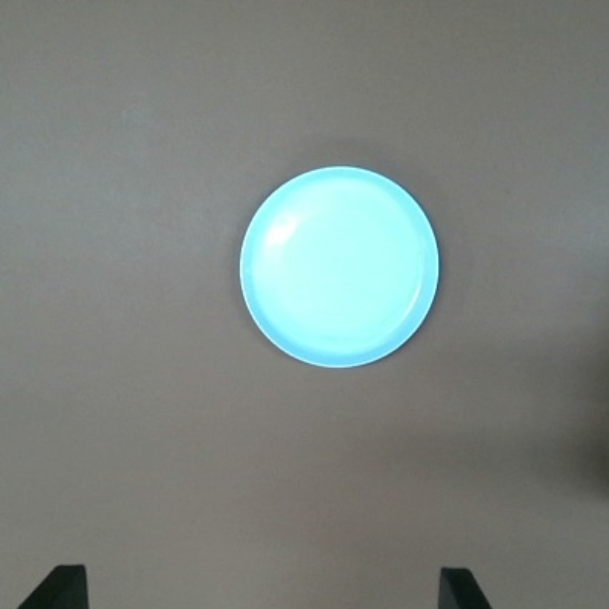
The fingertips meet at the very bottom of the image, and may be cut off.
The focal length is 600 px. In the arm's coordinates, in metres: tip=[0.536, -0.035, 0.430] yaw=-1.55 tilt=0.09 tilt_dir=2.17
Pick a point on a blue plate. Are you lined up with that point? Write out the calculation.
Blue plate: pixel (337, 252)
Spot straight below the gripper: (322, 378)
Error right in the image ~ 0.017 m
Error up in the image ~ 0.122 m
Image right, in the arm's axes = (cos(yaw), sin(yaw)) = (cos(-1.55), sin(-1.55)) = (0.021, -1.000)
Image up, in the arm's axes = (-sin(yaw), cos(yaw)) = (1.000, 0.021)
Move = error right * image right + error up * image up = 0.017 * (0.021, -1.000) + 0.122 * (1.000, 0.021) = (0.122, -0.014) m
Target = tip + move = (0.536, -0.035) + (0.122, -0.014) = (0.658, -0.049) m
Distance to move = sqrt(0.122**2 + (-0.014)**2) = 0.123 m
Lined up (within 0.02 m)? 0.123 >= 0.02, so no
